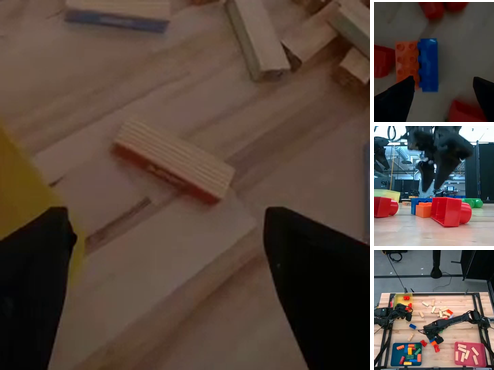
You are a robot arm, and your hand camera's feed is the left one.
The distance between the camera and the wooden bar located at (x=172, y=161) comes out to 0.272 m.
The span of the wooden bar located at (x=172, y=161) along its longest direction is 0.076 m.
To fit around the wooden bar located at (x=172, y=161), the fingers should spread 0.027 m.
